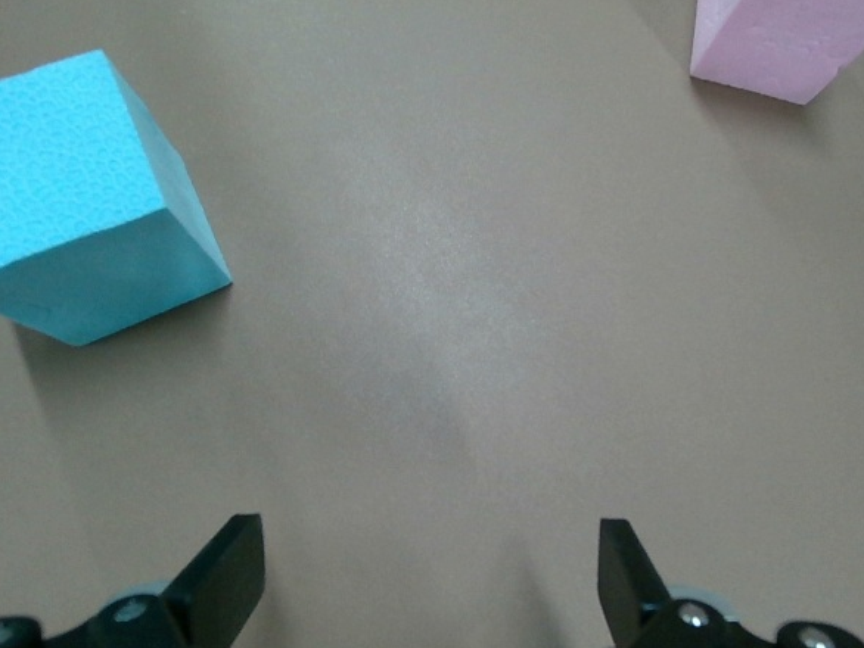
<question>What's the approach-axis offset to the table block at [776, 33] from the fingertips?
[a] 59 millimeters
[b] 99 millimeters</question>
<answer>[b]</answer>
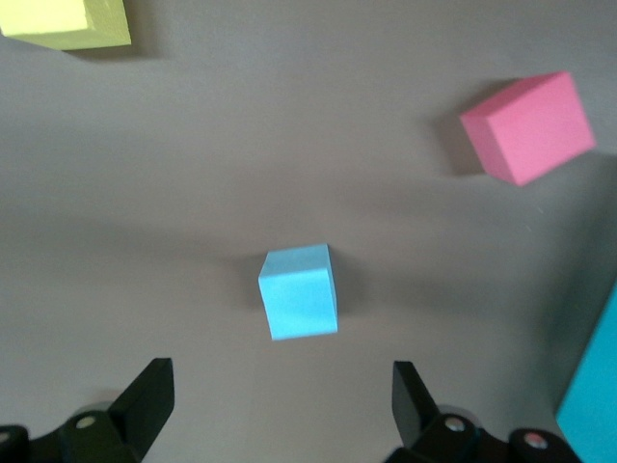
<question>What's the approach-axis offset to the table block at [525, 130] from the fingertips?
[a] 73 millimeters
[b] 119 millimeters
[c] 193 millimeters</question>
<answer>[b]</answer>
